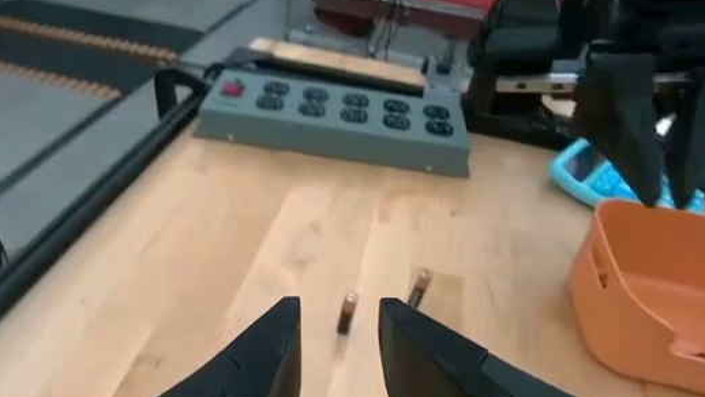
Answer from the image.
Query: Would the gripper still be short of the black frame rail seen at (45, 263) after advancing 100 millimetres in the direction it points? True or false?
Result: true
Query: distance left right from fingers to the black frame rail seen at (45, 263)? Roughly is fine.
Result: left 230 millimetres
